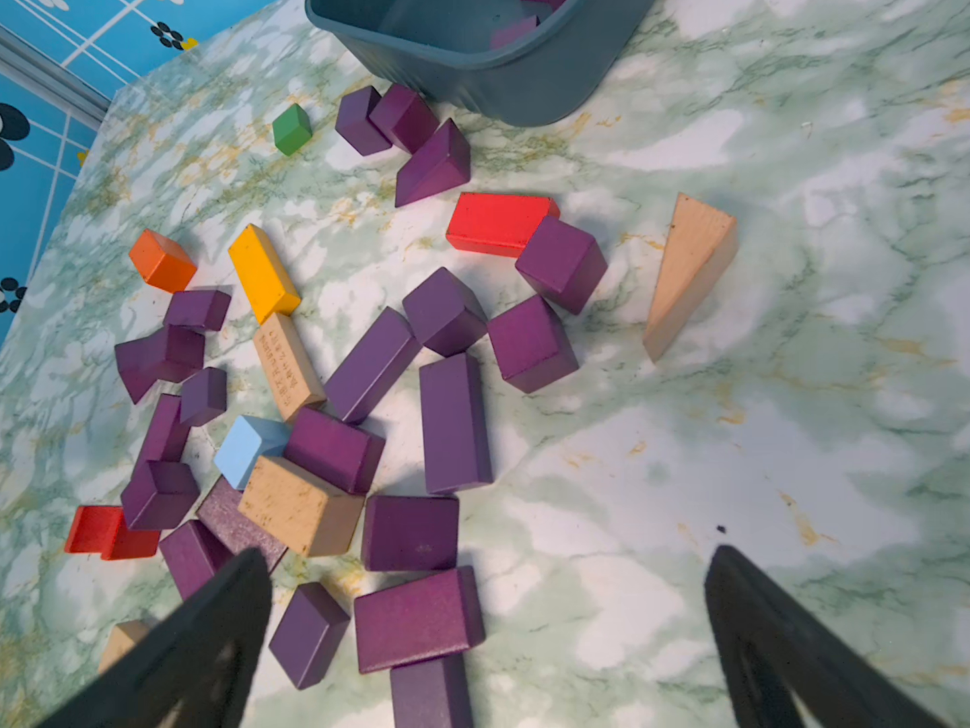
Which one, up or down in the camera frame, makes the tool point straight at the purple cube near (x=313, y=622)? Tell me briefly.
Direction: down.
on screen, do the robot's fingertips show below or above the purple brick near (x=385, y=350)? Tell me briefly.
In the picture, the robot's fingertips are below the purple brick near (x=385, y=350).
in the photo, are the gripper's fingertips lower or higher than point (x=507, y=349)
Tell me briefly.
In the photo, the gripper's fingertips appear lower than point (x=507, y=349).
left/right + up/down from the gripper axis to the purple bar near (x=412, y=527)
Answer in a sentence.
In the end effector's frame, pointing the fingers straight at the purple bar near (x=412, y=527) calls for a shift of 30 millimeters to the left and 86 millimeters down.
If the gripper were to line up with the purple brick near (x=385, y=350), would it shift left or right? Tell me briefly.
Left for the purple brick near (x=385, y=350).
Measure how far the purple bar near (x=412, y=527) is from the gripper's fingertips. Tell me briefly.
About 123 millimeters from the purple bar near (x=412, y=527).
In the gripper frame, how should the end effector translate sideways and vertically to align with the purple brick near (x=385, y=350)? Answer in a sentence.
You'd move 52 millimeters to the left and 42 millimeters down.
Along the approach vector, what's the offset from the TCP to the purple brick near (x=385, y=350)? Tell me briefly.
156 millimeters more.
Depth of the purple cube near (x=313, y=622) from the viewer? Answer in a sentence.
The depth is 214 millimeters.
